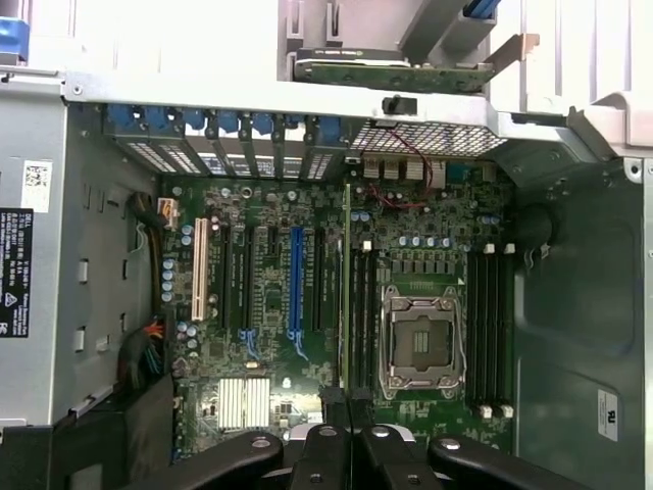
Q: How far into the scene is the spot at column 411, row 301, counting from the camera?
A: Approx. 14.5 in.
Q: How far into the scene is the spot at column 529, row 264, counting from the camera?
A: Approx. 14.3 in.
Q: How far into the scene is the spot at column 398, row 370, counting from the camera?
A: Approx. 14.3 in.
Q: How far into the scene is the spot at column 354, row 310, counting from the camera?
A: Approx. 14.3 in.
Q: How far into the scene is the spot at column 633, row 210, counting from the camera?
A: Approx. 9.9 in.
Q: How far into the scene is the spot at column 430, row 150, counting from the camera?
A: Approx. 12.9 in.
